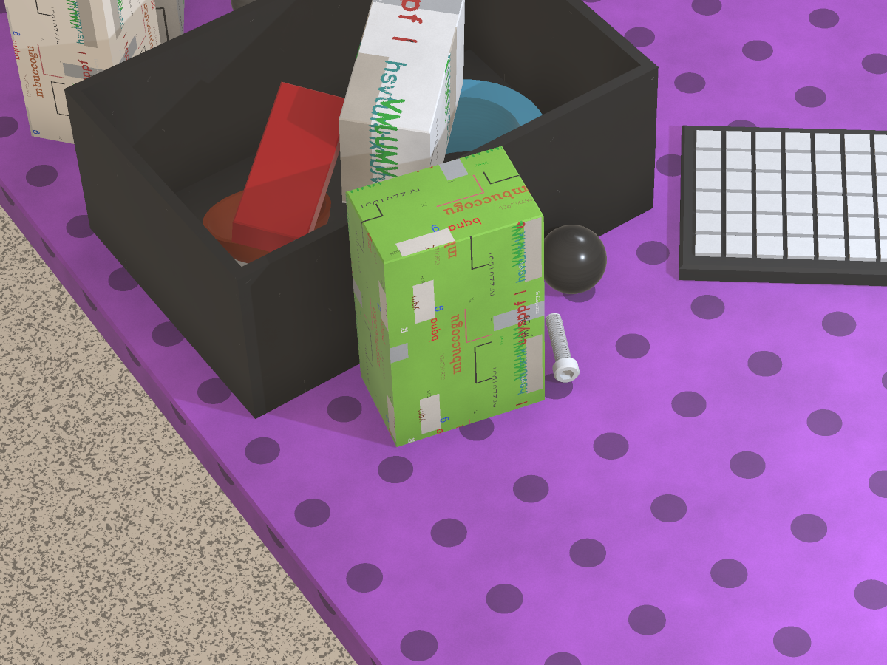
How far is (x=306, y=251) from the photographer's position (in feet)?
4.910

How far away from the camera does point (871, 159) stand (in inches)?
66.05

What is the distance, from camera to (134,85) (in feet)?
5.289

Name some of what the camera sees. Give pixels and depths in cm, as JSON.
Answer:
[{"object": "ball", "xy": [573, 259], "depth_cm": 159.4}]

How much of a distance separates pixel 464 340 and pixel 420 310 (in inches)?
1.73

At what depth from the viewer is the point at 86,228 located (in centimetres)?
167.8

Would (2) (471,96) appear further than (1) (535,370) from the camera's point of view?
Yes

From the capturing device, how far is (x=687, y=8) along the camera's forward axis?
1805 millimetres

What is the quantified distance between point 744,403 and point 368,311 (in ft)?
0.772

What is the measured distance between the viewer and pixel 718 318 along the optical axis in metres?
1.607

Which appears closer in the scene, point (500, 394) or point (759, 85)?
point (500, 394)

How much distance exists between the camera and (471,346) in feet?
4.942

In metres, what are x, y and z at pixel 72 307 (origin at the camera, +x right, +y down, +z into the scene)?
(-0.369, -0.025, 2.602)

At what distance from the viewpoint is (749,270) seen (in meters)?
1.617

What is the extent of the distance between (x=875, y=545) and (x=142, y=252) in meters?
0.477

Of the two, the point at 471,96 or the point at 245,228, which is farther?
the point at 471,96

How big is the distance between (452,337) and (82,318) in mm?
1155

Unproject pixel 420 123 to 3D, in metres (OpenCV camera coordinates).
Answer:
(-0.013, -0.123, 1.544)
